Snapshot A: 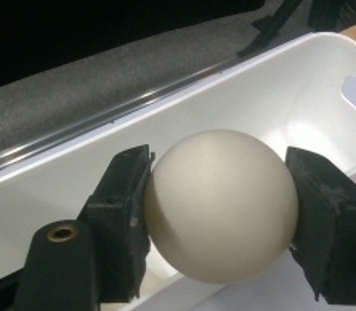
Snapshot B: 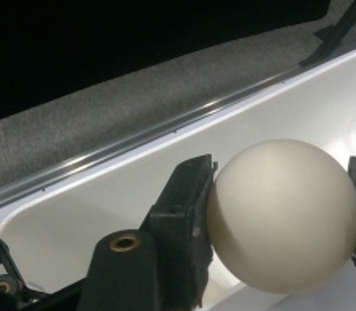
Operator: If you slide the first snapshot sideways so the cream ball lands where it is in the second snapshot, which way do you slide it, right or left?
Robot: Right.
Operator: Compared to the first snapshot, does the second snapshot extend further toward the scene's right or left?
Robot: Left.
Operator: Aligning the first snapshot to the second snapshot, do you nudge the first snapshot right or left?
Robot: Right.
